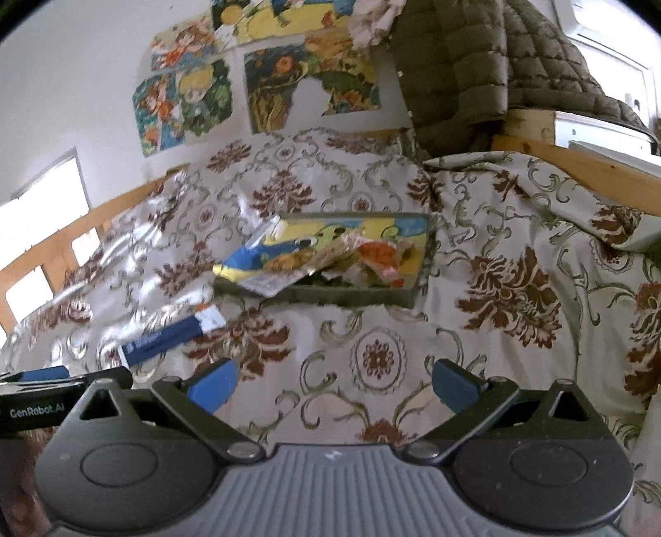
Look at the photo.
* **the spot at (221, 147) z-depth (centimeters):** 114.1
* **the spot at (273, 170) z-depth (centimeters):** 78.0
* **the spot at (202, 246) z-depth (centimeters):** 66.4
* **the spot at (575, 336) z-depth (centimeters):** 24.0
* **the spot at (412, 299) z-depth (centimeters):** 39.4
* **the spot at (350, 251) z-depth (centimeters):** 47.3
